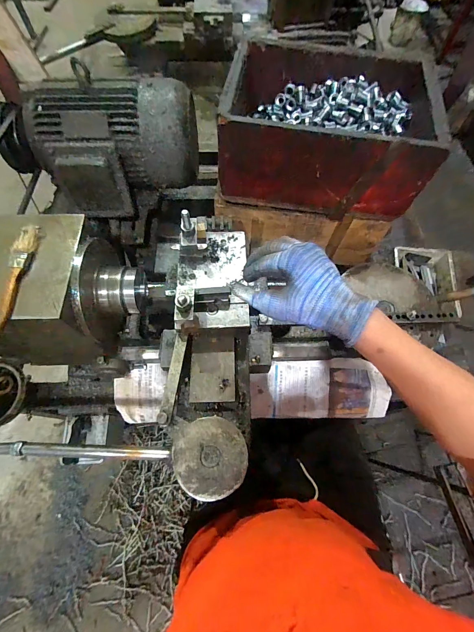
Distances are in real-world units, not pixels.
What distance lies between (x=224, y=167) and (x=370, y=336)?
0.384 m

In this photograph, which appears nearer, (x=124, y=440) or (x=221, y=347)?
(x=221, y=347)

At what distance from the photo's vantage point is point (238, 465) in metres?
0.380

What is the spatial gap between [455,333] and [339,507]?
1.505 m

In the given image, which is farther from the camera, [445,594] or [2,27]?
[445,594]

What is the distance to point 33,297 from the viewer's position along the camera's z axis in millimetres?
342

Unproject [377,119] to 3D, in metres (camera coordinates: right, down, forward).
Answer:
(0.249, -0.347, 0.513)

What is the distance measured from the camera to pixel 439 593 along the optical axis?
0.994m

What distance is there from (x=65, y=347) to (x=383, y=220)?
1.967ft

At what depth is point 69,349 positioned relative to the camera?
434 millimetres

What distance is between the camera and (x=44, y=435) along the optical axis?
1.243 metres

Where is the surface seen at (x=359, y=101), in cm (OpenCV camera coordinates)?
(21.3, -37.2, 50.4)

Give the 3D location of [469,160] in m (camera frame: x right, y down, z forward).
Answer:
(1.538, -1.025, 1.917)

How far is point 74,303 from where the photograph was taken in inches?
13.99

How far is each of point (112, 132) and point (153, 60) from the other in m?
0.772

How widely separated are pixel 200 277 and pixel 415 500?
1.253m

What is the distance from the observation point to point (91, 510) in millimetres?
1109

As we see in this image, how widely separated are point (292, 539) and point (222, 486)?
0.099 meters

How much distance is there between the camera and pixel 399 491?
1.144 meters

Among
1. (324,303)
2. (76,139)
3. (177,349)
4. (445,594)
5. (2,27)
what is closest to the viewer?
(324,303)

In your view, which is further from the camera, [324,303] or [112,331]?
[112,331]

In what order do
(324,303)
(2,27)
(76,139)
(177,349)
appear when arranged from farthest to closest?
(2,27)
(76,139)
(177,349)
(324,303)

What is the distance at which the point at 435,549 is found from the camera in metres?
1.031
